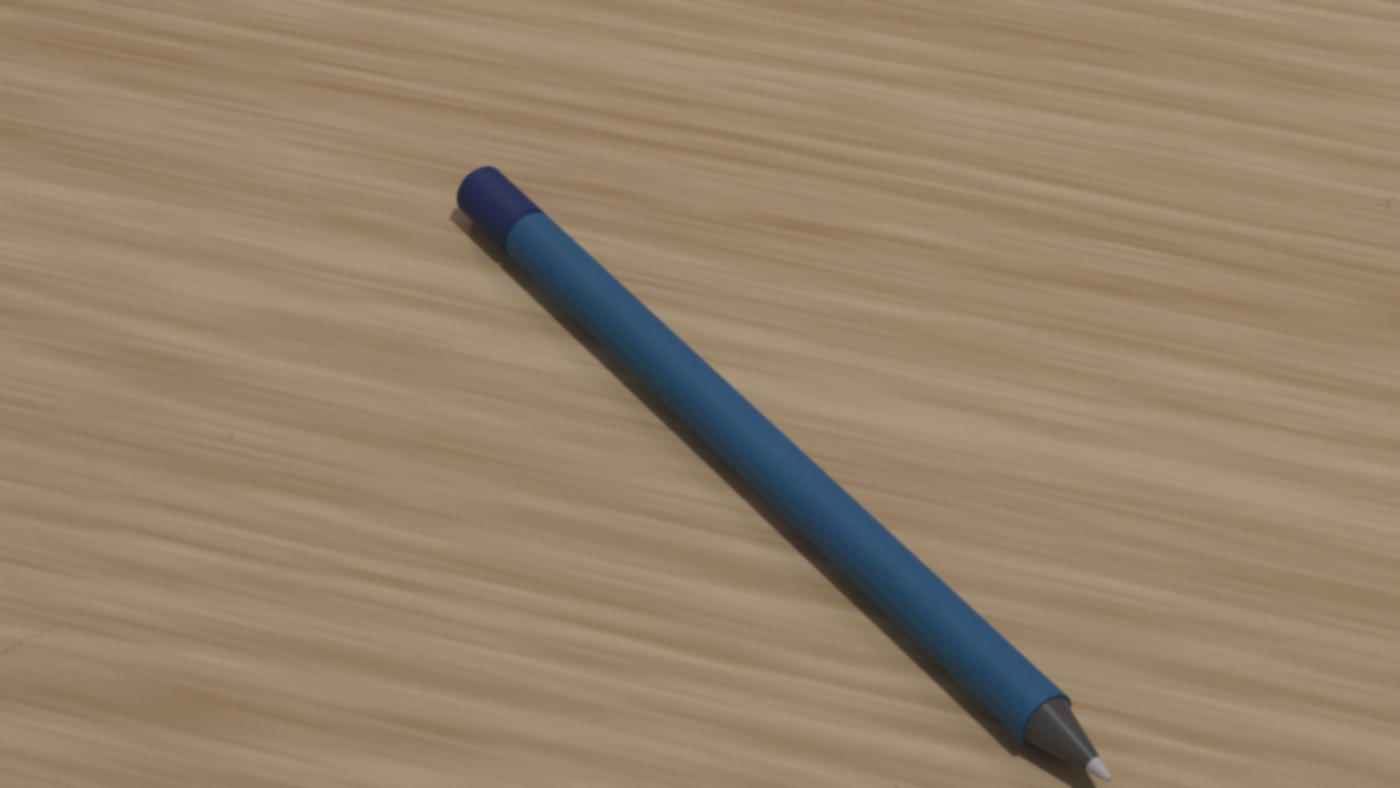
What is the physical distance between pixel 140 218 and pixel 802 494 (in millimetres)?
115

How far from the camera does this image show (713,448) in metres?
0.465

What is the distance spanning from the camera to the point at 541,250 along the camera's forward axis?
488 millimetres

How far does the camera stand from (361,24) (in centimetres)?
53.9

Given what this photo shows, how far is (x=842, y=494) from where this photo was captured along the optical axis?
45.1 centimetres

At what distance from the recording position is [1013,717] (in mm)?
426

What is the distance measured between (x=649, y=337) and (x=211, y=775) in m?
0.087

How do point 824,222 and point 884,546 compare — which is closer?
point 884,546

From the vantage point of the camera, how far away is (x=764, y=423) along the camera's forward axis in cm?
46.1

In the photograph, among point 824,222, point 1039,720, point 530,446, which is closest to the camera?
point 1039,720

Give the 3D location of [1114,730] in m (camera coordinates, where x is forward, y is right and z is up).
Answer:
(0.431, 0.050, -0.041)

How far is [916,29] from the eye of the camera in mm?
535

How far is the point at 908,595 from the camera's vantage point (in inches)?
17.26

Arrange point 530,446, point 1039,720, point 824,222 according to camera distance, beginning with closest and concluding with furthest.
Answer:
1. point 1039,720
2. point 530,446
3. point 824,222

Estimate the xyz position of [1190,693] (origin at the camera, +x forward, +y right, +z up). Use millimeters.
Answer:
(435, 60, -37)

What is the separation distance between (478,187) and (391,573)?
0.069m

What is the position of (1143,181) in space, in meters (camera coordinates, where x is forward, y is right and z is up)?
(0.507, 0.063, 0.030)

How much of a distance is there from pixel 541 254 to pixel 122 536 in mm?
71

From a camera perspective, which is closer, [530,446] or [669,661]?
[669,661]

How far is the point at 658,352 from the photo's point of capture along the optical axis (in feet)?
1.548

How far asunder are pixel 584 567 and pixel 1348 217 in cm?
12.5
